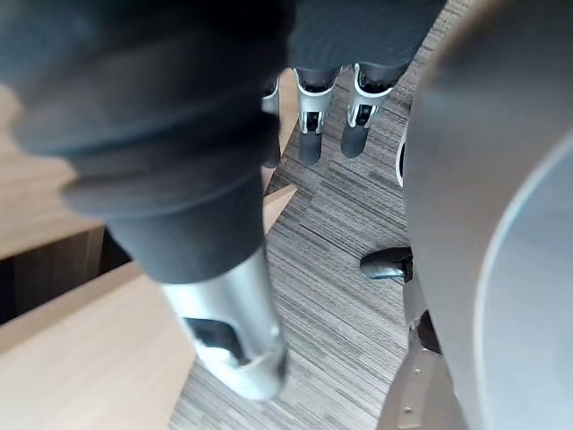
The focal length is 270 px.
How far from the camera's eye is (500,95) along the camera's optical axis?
7.8 cm

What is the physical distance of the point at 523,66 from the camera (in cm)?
7.1

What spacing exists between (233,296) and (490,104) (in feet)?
0.30

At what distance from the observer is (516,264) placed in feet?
0.43

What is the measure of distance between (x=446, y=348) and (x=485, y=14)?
0.12m

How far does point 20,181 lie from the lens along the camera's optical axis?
17.5cm

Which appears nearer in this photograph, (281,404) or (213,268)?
(213,268)

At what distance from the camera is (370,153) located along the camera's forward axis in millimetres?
587

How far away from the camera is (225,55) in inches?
1.62

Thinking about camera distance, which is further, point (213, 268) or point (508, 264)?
point (508, 264)

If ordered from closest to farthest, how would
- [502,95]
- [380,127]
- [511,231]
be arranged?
[502,95] < [511,231] < [380,127]

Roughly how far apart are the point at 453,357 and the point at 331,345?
2.355 ft

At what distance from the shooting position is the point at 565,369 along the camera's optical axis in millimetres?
154

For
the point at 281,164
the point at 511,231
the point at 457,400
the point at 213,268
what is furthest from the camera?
the point at 281,164

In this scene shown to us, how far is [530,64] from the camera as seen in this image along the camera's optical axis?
6.9cm

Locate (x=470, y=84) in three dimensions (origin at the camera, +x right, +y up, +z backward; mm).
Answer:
(62, 46, -88)

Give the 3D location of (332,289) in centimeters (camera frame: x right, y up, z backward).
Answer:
(14.2, -16.9, -71.4)

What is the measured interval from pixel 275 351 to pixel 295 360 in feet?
2.73

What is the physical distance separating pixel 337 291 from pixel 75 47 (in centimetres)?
72.7

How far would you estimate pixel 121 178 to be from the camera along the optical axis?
43mm

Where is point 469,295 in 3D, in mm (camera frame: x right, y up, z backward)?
(65, -24, -93)

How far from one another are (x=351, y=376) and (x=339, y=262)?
35.2cm

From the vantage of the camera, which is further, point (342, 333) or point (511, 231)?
point (342, 333)
